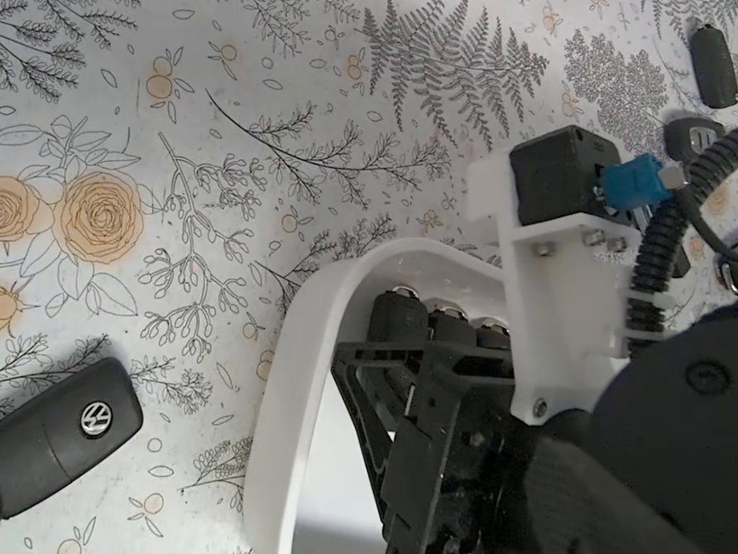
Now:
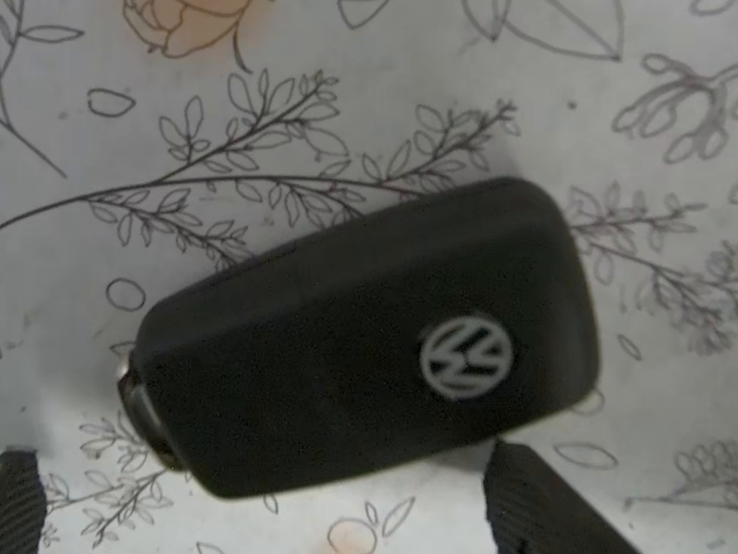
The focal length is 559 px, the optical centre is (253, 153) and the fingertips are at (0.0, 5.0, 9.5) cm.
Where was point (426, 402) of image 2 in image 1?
[85, 440]
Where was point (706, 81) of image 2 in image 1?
[164, 317]
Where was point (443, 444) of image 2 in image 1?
[94, 458]
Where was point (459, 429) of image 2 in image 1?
[99, 450]
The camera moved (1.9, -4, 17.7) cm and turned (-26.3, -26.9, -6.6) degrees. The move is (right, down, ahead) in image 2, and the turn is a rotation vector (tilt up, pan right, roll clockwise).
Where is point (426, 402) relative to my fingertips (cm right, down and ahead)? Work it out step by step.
Match in image 1: (85, 440)
Lens distortion: small, but non-square pixels can throw off triangulation
Estimated depth ≈ 7.7 cm
Right of the camera ≈ 2.4 cm
Down from the camera ≈ 3.2 cm
Offset = (right, down, depth) − fingertips = (2.4, 3.2, 7.7) − (0.0, 5.0, 9.5) = (2.4, -1.8, -1.8) cm
If I closed now, would that point be between the fingertips? no
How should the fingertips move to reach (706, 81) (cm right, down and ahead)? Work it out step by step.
Match in image 1: (164, 317)
Lens distortion: small
With the camera's turn undone = (164, 317) rotated by (26.3, 26.9, 6.6) degrees = (433, 56)
Disparity in x = 433 − 706 = -273 px
Pixels from centre = 433 − 253 = 180 px
Depth = (focal length × move right − pixels from centre × move ahead) ÷ disparity = (559 × 1.9 − 180 × 17.7) ÷ (-273) = (1062.1 − 3186) ÷ (-273) = -2123.9 ÷ (-273) = 7.8 cm
Right of the camera = (x − centre x) × depth ÷ focal length = (706 − 253) × 7.8 ÷ 559 = 6.3 cm
Down from the camera = (y − centre y) × depth ÷ focal length = (81 − 153) × 7.8 ÷ 559 = -1.0 cm
Offset = (right, down, depth) − fingertips = (6.3, -1.0, 7.8) − (0.0, 5.0, 9.5) = (6.3, -6.0, -1.7) cm
If I closed now, would that point be between the fingertips? no
